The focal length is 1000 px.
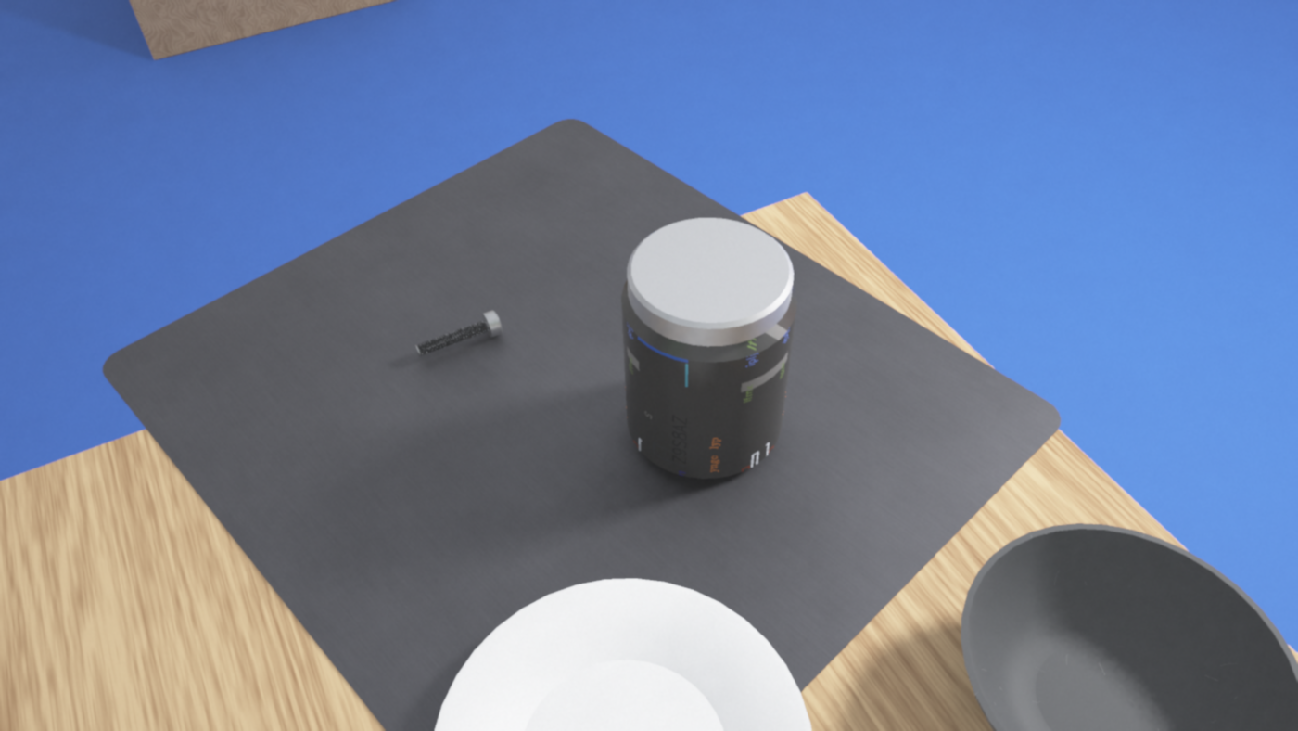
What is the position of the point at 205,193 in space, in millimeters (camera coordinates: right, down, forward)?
(-763, -296, 1713)

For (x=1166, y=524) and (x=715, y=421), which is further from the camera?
(x=1166, y=524)

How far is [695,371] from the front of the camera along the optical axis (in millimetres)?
463

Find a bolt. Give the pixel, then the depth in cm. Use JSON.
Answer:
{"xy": [464, 333], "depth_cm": 59.3}

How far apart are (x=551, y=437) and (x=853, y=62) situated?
1.627 m

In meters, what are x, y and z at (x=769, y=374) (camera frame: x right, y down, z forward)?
(0.058, 0.004, 0.480)

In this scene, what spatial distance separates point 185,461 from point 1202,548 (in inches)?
44.96

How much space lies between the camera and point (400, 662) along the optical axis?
0.460 meters

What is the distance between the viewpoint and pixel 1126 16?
2.084 meters

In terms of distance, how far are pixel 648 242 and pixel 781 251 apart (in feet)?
0.211

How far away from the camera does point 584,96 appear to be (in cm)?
190.3

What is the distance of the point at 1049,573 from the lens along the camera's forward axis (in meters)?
0.461

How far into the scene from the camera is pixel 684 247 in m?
0.482

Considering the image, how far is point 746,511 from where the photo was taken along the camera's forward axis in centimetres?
51.5

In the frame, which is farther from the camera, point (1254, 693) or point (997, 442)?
point (997, 442)

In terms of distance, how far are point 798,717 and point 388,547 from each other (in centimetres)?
21.8

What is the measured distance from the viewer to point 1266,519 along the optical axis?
1226mm

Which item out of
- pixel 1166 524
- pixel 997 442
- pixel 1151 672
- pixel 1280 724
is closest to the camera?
pixel 1280 724
